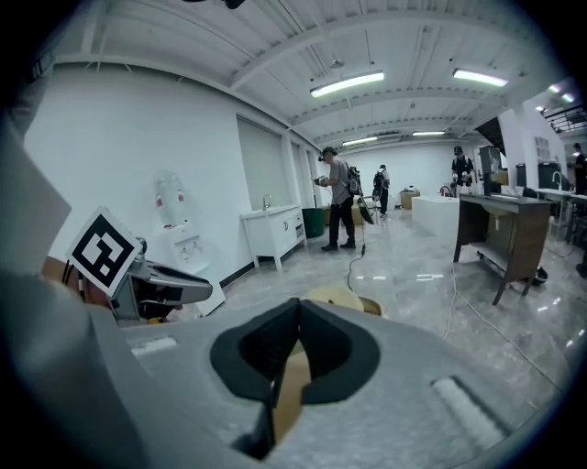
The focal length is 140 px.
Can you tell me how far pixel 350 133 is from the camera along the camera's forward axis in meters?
3.91

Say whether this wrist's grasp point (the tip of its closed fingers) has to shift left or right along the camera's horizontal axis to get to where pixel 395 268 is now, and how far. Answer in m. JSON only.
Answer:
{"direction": "right", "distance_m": 1.101}

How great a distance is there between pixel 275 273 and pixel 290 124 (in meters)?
3.31

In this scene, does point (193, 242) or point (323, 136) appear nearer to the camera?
point (193, 242)

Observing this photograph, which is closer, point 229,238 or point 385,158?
point 229,238

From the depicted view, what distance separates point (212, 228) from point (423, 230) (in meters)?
3.54

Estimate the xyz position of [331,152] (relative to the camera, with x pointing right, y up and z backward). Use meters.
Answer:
(0.482, 1.071, -1.796)

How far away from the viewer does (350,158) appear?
16.080 ft

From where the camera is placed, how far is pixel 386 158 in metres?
4.33

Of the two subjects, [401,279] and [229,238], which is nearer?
[401,279]

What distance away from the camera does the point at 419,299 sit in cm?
83.2

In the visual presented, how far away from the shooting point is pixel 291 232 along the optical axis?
7.177ft

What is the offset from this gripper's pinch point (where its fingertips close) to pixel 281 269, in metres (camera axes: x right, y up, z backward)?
(-0.219, -0.527, -1.755)

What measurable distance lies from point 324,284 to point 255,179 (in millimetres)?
2015

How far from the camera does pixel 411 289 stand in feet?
3.18

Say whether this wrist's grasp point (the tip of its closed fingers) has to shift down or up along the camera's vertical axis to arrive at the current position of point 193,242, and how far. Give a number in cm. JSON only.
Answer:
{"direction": "down", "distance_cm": 7.7}

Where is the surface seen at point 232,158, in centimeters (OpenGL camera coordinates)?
(-93.6, 100.9, -176.7)

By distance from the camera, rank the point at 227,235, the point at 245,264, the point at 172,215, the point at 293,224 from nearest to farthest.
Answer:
the point at 172,215, the point at 227,235, the point at 245,264, the point at 293,224

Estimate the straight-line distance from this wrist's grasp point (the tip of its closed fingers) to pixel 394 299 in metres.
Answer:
1.27

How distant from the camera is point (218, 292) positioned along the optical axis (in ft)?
4.13

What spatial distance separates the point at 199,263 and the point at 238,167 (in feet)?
4.74

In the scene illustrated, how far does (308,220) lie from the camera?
2952 mm

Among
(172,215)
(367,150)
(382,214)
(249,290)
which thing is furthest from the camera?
(367,150)

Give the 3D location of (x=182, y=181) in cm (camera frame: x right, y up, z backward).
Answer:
(-121.7, 49.1, -118.7)

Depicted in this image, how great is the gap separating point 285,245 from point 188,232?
1.28 metres

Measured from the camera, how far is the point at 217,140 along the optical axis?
153.4 centimetres

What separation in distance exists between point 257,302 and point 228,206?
49.18 inches
